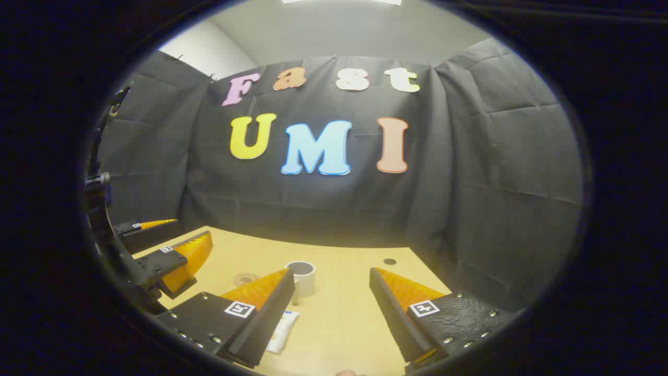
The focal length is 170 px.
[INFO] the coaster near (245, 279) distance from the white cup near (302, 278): 20 centimeters.
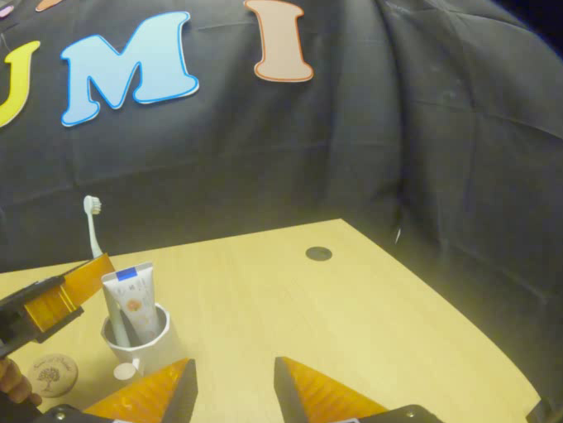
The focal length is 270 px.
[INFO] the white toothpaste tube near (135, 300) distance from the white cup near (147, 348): 5 centimeters.
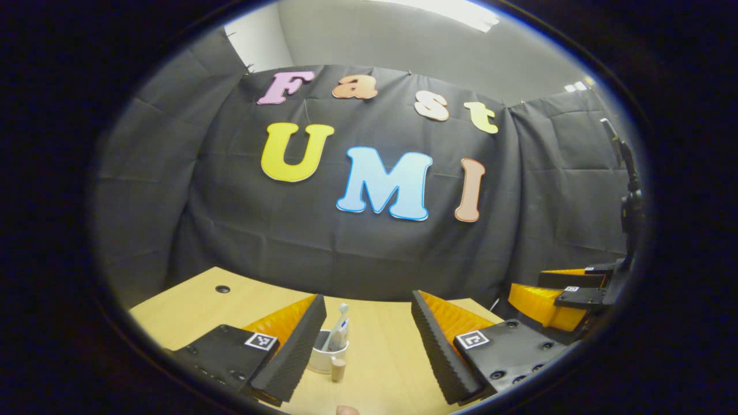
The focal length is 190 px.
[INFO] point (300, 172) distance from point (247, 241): 45 centimeters.
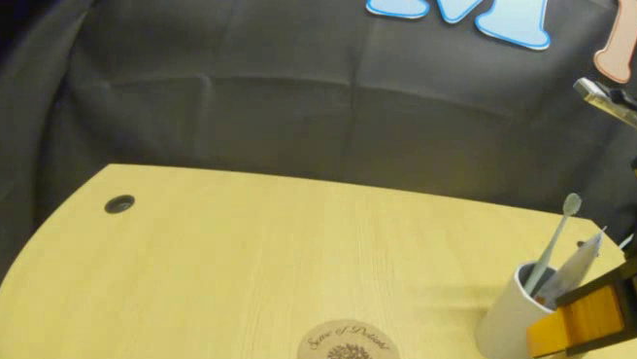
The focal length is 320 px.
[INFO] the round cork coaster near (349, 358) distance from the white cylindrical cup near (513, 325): 16 centimeters.
